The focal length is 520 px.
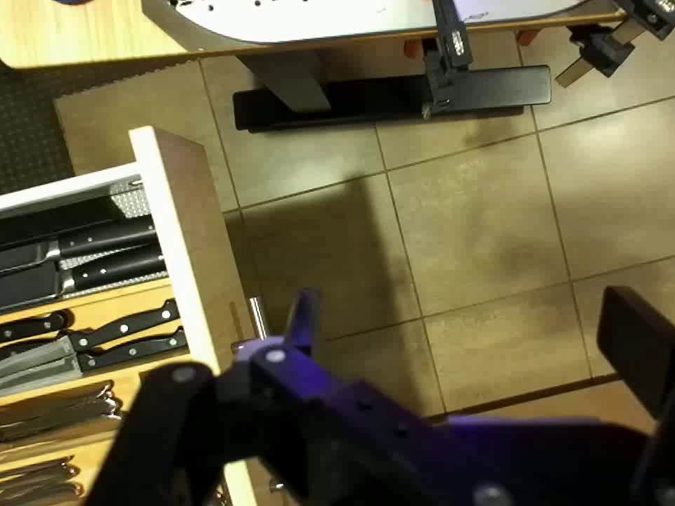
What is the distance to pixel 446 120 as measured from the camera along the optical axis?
1166 mm

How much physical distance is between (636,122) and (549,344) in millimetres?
544

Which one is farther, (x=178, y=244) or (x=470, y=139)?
(x=470, y=139)

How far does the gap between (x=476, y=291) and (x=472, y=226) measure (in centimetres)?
15.2

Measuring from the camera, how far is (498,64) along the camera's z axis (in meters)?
1.142

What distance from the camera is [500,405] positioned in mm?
1197

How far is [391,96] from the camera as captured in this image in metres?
1.089

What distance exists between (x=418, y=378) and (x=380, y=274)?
267 mm

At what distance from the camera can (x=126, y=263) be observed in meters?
0.496

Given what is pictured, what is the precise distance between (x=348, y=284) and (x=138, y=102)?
64.6cm

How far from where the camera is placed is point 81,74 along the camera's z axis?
4.029 feet

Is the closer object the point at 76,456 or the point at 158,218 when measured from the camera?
the point at 158,218

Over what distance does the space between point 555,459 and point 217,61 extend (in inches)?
49.17

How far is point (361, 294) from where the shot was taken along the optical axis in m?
1.220

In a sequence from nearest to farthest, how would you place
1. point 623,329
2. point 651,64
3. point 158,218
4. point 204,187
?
point 623,329, point 158,218, point 204,187, point 651,64

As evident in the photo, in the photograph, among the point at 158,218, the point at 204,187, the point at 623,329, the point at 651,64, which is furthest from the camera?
the point at 651,64

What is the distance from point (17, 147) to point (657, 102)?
147.0 centimetres

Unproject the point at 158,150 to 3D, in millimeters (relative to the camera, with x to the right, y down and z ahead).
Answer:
(-135, -77, 399)

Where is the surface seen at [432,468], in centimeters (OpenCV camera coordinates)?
(1.4, 3.1, 7.4)

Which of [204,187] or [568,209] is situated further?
[568,209]

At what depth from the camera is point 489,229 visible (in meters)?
1.178

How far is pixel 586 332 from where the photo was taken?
46.41 inches

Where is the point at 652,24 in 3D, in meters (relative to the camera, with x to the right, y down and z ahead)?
(0.287, -0.209, 0.455)
